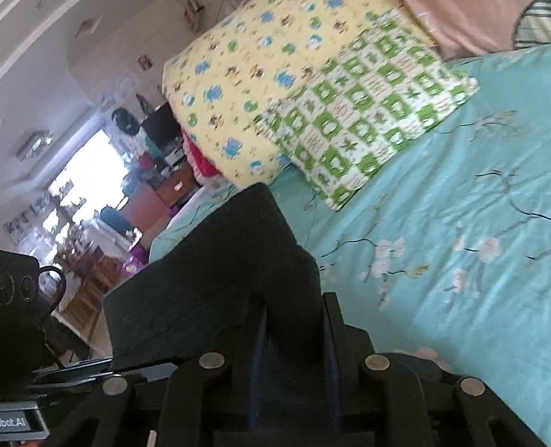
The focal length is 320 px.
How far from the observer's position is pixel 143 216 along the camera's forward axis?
2521 millimetres

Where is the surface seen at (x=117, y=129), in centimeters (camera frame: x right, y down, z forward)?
(-149.0, -86.8, 262.1)

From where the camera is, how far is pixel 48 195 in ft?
13.117

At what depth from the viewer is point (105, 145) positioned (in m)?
3.894

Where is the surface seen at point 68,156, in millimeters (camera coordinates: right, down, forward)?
(-3044, -961, 3869)

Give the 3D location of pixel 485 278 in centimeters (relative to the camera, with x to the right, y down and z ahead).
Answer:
(19.2, 5.2, 24.5)

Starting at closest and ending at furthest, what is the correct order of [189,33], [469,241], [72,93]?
[469,241]
[189,33]
[72,93]

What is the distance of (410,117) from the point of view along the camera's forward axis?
0.467m

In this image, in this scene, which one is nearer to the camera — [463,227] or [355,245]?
[463,227]

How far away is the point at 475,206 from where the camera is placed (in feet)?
1.004

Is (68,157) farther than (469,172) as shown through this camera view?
Yes

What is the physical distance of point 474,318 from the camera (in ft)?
0.747

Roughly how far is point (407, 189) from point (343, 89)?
0.217 metres

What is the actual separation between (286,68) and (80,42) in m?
2.643

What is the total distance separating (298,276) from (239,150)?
1.675 feet

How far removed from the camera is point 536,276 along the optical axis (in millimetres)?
203

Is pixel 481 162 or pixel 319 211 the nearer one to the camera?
pixel 481 162

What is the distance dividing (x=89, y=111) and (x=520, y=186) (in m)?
4.696

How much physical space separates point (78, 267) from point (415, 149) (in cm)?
434.8

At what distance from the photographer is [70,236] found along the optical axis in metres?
4.005

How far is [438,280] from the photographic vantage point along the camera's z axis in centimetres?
28.3

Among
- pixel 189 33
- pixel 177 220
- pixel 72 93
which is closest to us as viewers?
pixel 177 220

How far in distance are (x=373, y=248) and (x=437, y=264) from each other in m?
0.098
